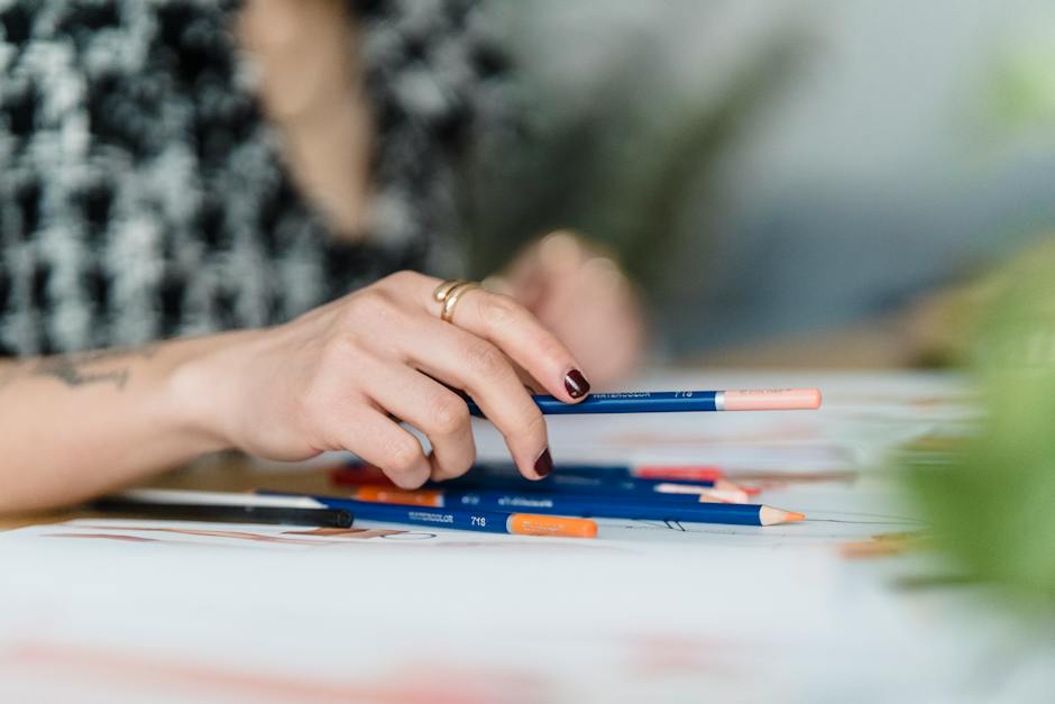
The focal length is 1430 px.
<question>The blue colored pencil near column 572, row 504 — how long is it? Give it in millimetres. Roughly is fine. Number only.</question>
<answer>172</answer>
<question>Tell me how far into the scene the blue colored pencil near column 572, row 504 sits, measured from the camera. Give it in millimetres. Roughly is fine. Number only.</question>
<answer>509</answer>
